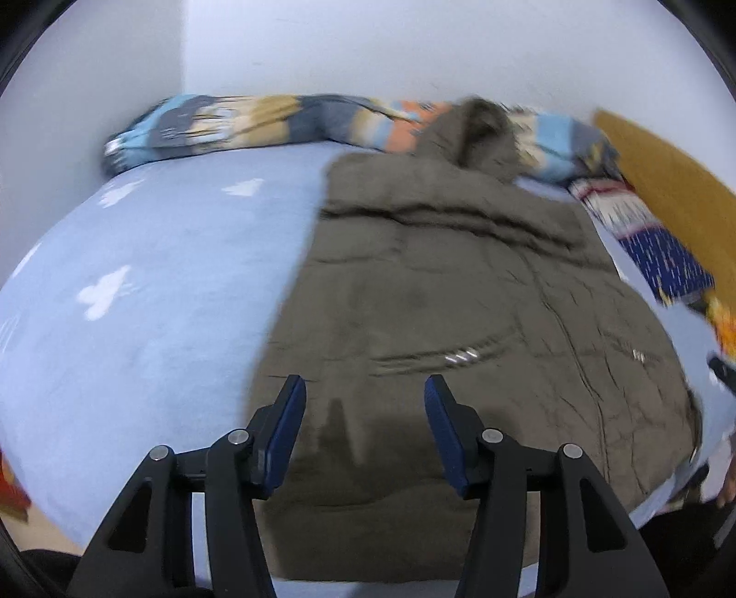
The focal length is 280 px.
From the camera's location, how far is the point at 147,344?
21.4 centimetres

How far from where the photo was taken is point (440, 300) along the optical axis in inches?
9.75

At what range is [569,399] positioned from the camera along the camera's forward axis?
0.186 meters

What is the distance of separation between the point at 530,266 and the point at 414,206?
6.46 inches

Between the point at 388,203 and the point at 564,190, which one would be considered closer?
the point at 388,203

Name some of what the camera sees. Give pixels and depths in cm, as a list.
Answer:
- bed (161, 276): 27.5 cm
- patterned blanket (258, 124): 58.7 cm

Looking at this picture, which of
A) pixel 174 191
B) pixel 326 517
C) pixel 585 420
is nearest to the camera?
pixel 326 517

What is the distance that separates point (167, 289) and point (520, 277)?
15.82 inches

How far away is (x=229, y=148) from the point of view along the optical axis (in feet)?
2.006

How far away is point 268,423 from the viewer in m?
0.080

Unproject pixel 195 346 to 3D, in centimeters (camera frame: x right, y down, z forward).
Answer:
(-15.2, 3.5, 21.9)

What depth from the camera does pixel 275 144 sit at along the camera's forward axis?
0.634 meters

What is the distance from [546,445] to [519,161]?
592 mm

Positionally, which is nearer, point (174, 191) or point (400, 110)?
point (174, 191)

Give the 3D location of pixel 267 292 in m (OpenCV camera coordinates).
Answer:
(-0.097, -0.014, 0.270)

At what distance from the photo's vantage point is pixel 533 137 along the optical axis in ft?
2.076

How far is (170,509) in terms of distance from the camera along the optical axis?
44 mm

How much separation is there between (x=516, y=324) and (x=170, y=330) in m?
0.328
